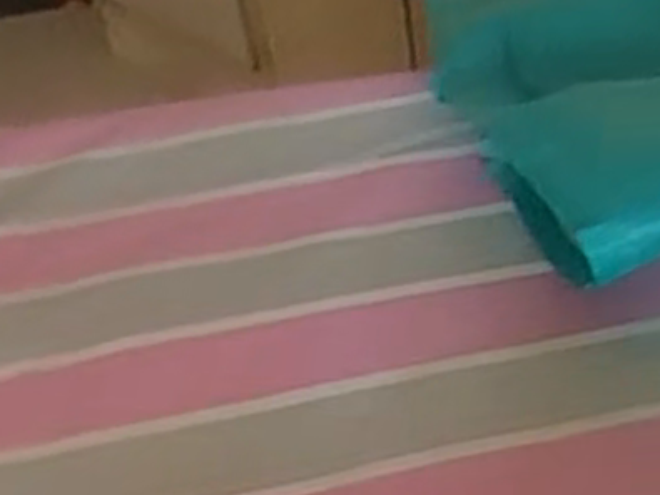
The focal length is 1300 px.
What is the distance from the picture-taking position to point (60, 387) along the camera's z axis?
0.752m

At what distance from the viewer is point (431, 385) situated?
2.318 ft

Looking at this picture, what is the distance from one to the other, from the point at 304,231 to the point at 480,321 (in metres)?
0.150

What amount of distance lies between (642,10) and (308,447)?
39.3cm

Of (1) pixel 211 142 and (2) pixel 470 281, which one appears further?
(1) pixel 211 142

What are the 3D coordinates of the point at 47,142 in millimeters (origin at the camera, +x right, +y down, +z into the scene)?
(-197, -73, 923)

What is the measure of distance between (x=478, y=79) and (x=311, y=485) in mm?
324

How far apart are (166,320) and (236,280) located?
0.050 m

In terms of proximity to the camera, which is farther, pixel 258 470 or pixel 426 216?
pixel 426 216

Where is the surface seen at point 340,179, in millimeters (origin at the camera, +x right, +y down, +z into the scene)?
(7, -45, 863)

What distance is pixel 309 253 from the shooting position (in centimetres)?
81.3

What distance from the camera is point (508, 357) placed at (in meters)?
0.716

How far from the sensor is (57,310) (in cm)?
80.4

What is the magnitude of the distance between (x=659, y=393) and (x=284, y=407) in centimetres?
20.0

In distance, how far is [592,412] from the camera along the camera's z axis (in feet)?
2.229

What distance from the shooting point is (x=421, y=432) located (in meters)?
0.683

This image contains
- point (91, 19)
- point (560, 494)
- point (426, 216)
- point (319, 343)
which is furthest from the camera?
point (91, 19)

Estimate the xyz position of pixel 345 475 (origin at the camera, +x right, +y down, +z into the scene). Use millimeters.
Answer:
(8, 117, 673)

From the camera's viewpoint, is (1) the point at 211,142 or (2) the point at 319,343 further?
(1) the point at 211,142

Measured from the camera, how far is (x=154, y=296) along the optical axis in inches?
31.49

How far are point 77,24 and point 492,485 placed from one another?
5.209ft

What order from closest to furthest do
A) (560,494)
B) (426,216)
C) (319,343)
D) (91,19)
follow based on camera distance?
(560,494) < (319,343) < (426,216) < (91,19)

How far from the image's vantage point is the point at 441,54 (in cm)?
90.9
